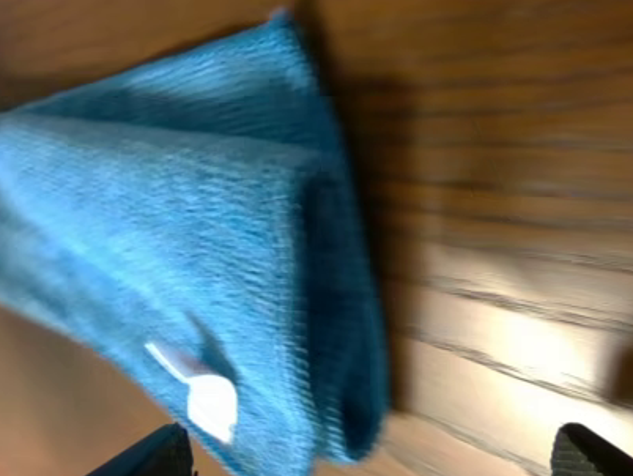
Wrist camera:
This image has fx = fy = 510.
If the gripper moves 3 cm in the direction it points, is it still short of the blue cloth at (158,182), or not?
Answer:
yes
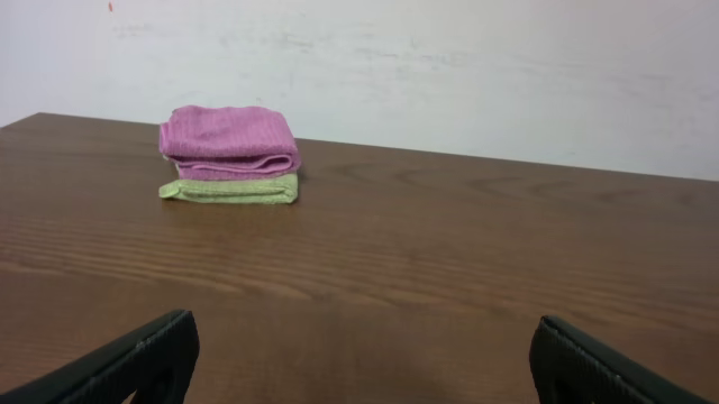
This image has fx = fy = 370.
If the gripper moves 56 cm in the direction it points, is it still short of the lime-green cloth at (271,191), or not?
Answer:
no
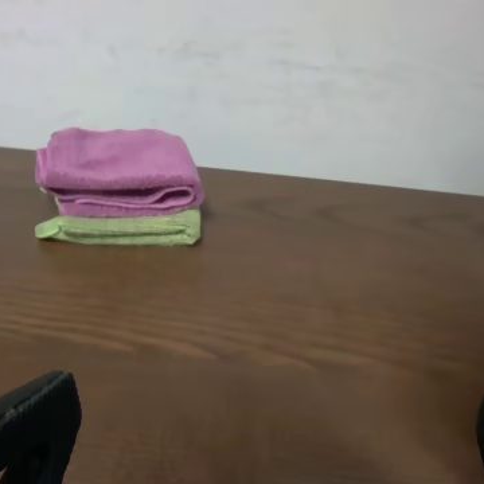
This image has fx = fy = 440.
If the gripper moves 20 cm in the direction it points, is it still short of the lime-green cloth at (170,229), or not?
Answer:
yes
